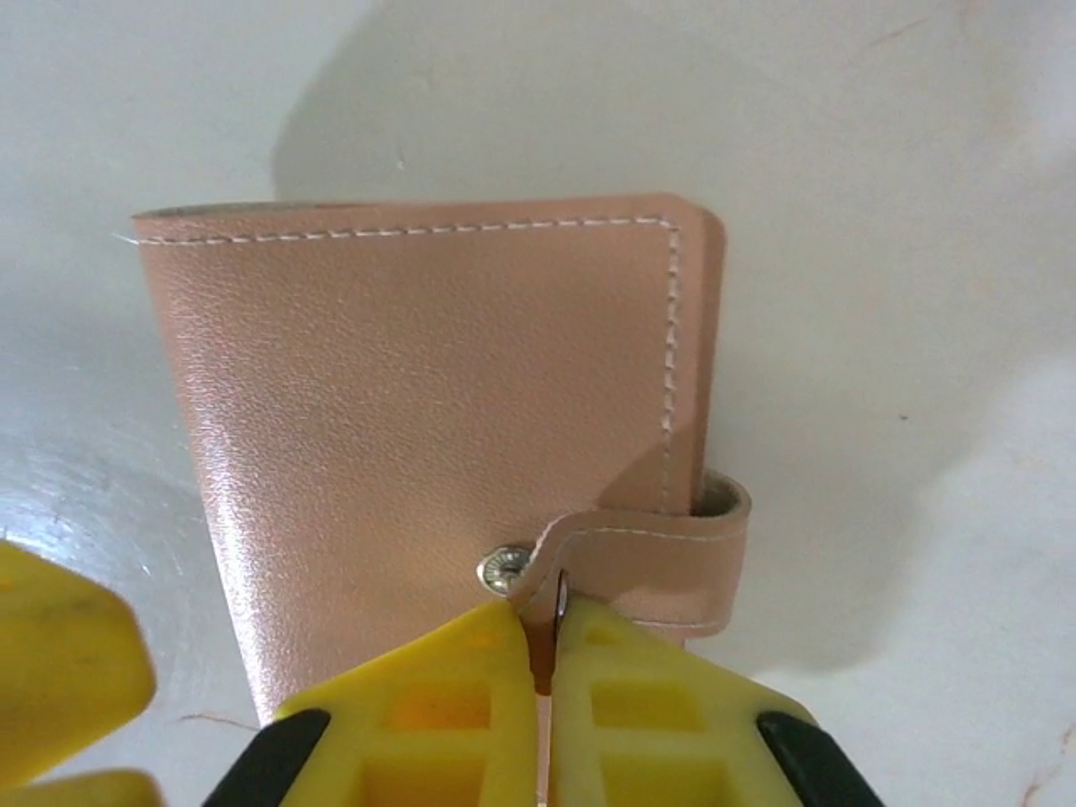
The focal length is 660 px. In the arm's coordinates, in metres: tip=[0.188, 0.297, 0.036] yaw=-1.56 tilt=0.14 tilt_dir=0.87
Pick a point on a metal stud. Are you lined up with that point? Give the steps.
Metal stud: at (505, 569)
Going straight down, the gripper lands at: (557, 552)
Gap right in the image: about -0.006 m
Gap up in the image: about 0.009 m (as if seen from straight overhead; perspective puts the point's pixel below the landing spot)
Image right, in the arm's axes = (cos(yaw), sin(yaw)) = (cos(-1.56), sin(-1.56)) = (0.011, -1.000)
Image up, in the arm's axes = (-sin(yaw), cos(yaw)) = (1.000, 0.011)
Move = gap right * image right + gap up * image up = -0.006 * (0.011, -1.000) + 0.009 * (1.000, 0.011) = (0.009, 0.006) m
Goal = tip + move = (0.188, 0.297) + (0.009, 0.006) = (0.197, 0.303) m
Length of the move = sqrt(0.009^2 + 0.006^2) = 0.011 m
Lined up (within 0.02 m)? 0.011 < 0.02, so yes
